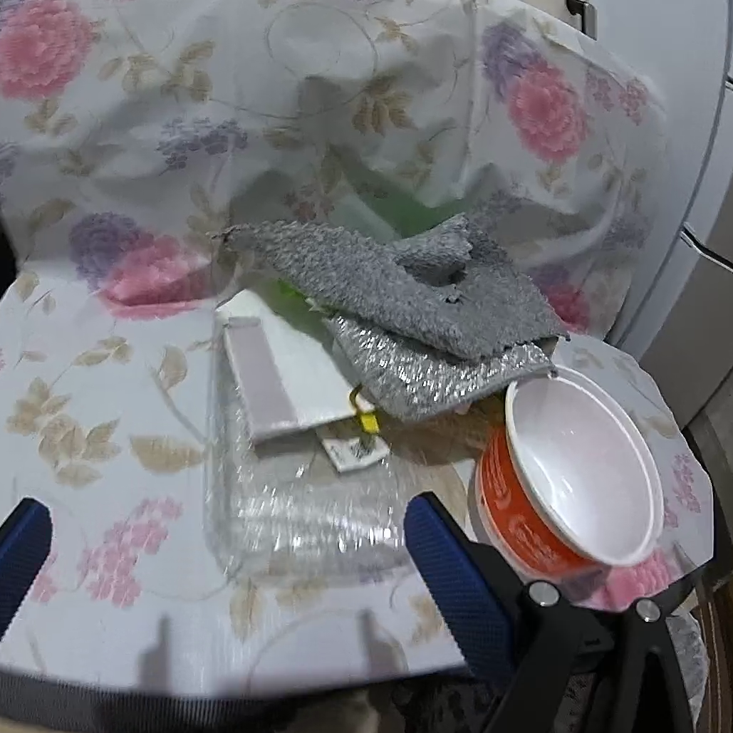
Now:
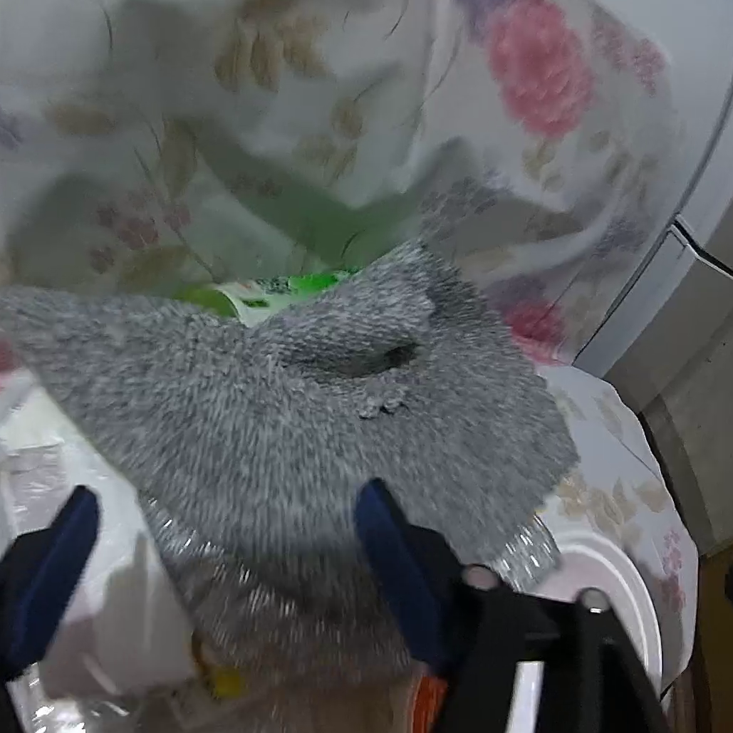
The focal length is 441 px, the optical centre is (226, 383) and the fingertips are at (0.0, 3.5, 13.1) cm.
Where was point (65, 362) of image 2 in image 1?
[291, 248]
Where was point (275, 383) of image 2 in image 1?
[393, 268]
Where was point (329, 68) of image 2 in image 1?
[413, 122]
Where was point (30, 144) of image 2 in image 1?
[252, 149]
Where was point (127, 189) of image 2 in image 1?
[302, 183]
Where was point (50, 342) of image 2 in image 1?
[283, 238]
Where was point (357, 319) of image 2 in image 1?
[431, 247]
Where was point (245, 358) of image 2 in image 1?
[378, 253]
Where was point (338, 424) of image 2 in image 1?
[424, 291]
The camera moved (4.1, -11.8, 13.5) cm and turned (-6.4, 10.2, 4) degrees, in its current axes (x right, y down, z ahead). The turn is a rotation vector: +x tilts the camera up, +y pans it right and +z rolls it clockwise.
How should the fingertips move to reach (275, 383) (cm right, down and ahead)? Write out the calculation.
In image 1: (393, 268)
Lens distortion: too large to triangulate
Depth by eye ≈ 15.2 cm
Right of the camera = (x − centre x) × depth ÷ focal length = (275 − 226) × 15.2 ÷ 441 = 1.7 cm
Down from the camera = (y − centre y) × depth ÷ focal length = (383 − 383) × 15.2 ÷ 441 = 0.0 cm
From the fingertips = (right, down, depth) − fingertips = (1.7, 0.0, 15.2) − (0.0, 3.5, 13.1) = (1.7, -3.5, 2.1) cm
Between the fingers? no
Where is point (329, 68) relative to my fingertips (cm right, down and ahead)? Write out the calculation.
In image 1: (413, 122)
Lens distortion: too large to triangulate
Depth by eye ≈ 17.4 cm
Right of the camera ≈ 5.1 cm
Down from the camera ≈ -15.7 cm
From the fingertips = (right, down, depth) − fingertips = (5.1, -15.7, 17.4) − (0.0, 3.5, 13.1) = (5.1, -19.2, 4.3) cm
Between the fingers? no
